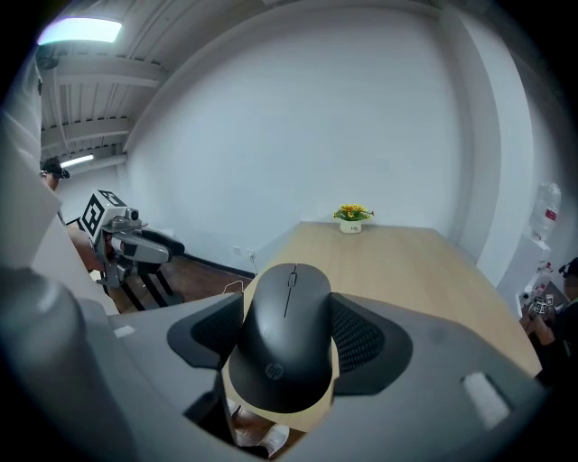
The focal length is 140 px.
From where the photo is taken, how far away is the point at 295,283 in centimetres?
9.2

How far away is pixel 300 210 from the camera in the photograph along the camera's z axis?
40.80 inches

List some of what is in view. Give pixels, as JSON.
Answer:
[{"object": "black computer mouse", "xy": [285, 361]}]

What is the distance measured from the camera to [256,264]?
56.67 inches

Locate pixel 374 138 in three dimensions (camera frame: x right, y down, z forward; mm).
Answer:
(536, -574, 683)

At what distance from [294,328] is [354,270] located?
0.49 meters

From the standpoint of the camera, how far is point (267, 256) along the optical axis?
1.33m

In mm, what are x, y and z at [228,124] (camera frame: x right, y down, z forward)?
(-511, -887, 934)

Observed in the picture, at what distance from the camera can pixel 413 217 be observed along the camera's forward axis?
2.501ft

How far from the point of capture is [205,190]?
1282 millimetres

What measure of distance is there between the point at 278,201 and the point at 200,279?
155.5 cm

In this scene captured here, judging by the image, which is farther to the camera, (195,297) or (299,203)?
(195,297)

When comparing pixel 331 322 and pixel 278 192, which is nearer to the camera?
pixel 331 322

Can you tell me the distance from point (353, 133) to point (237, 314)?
102.5cm

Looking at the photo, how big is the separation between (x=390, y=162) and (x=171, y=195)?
8.058ft

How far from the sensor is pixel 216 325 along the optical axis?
0.06 meters

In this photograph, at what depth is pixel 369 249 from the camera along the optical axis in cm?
60.0

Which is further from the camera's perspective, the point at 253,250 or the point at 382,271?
the point at 253,250
